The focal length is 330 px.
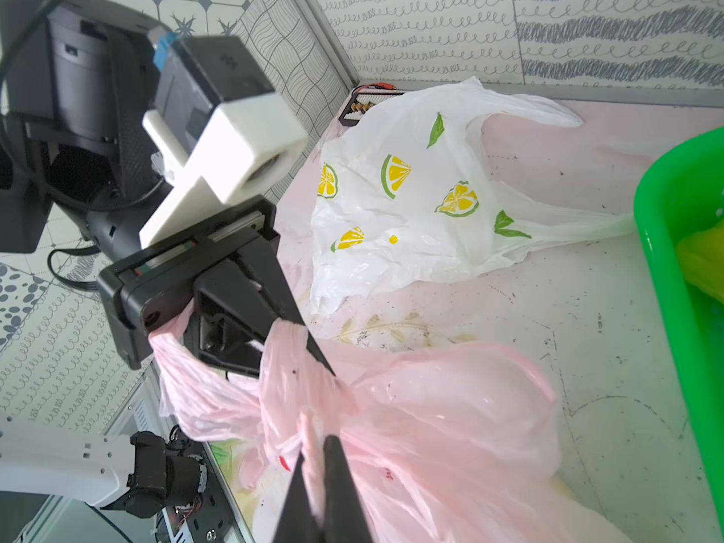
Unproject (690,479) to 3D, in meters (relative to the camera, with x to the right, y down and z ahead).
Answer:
(0.256, 0.154, 0.308)

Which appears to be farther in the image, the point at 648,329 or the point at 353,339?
the point at 353,339

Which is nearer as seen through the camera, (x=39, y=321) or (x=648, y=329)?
(x=648, y=329)

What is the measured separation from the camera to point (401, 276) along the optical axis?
16.87 inches

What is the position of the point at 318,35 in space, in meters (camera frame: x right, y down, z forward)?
(-0.098, -0.470, 0.700)

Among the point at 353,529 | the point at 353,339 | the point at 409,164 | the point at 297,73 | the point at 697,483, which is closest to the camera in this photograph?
the point at 353,529

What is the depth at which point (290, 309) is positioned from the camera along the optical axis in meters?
0.16

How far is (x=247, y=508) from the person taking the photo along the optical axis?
46.1cm

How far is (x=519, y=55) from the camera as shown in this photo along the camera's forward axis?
523mm

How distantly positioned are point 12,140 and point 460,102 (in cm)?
51.8

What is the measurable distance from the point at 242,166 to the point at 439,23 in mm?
579

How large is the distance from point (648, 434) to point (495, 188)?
0.28m

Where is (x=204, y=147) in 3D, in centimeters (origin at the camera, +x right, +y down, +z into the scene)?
(-5.4, -4.0, 10.7)

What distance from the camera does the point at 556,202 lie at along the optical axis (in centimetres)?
44.7

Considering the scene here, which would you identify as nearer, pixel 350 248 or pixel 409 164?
pixel 350 248

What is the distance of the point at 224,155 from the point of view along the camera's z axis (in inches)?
4.12

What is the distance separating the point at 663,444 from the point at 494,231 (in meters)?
0.23

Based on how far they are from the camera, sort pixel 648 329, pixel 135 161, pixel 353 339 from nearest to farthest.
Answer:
1. pixel 135 161
2. pixel 648 329
3. pixel 353 339

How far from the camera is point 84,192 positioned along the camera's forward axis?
173 mm

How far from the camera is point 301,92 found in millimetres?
729

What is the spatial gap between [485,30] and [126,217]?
0.56m

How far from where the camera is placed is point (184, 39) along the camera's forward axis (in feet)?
0.32

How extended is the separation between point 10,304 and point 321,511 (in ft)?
2.35
